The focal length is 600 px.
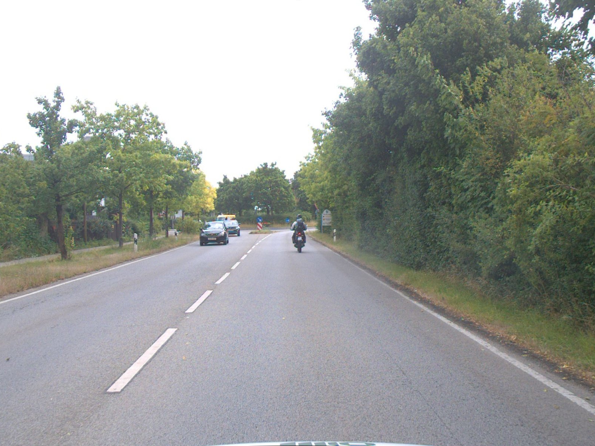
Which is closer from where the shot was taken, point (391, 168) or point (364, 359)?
point (364, 359)

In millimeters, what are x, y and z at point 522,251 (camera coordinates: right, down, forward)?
(3199, 390, 8561)

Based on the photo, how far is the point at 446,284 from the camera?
14.2 metres

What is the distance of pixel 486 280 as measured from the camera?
11.4m

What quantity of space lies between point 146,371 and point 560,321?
18.7ft

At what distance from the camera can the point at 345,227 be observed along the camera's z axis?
42731 mm

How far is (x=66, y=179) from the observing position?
71.8 feet

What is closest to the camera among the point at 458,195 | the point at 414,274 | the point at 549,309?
the point at 549,309

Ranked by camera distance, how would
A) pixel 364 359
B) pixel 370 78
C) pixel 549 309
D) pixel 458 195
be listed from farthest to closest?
pixel 370 78 > pixel 458 195 > pixel 549 309 > pixel 364 359

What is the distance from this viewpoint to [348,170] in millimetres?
25578

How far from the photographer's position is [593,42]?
6.58 metres

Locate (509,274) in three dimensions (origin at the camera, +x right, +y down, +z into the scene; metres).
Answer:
(4.11, 0.96, 11.65)

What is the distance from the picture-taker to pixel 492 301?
35.6ft

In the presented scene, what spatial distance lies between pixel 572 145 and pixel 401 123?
731 centimetres

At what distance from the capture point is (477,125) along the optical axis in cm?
1274

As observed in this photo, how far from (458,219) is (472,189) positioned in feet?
2.72

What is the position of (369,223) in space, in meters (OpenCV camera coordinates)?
(3.02, 0.01, 25.03)

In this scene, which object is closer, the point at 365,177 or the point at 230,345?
the point at 230,345

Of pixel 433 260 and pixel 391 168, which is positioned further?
pixel 391 168

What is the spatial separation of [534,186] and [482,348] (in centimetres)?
252

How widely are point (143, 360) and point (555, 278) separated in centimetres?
643

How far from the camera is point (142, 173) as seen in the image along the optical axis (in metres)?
31.2

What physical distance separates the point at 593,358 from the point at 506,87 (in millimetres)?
7091
